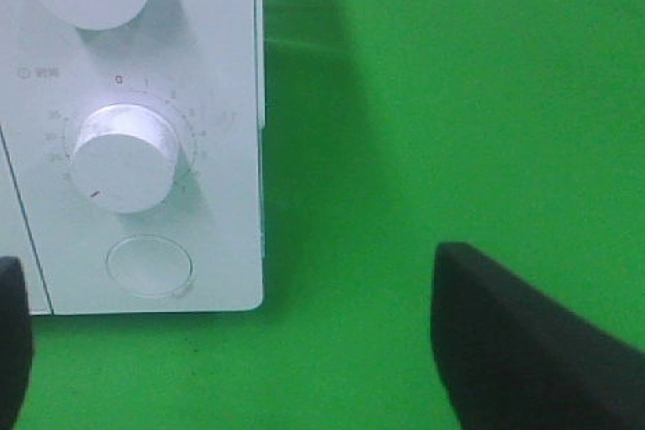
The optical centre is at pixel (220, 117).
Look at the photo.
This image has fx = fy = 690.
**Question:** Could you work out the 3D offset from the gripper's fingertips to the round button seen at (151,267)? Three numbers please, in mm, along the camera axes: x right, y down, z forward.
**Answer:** (-28, 29, 160)

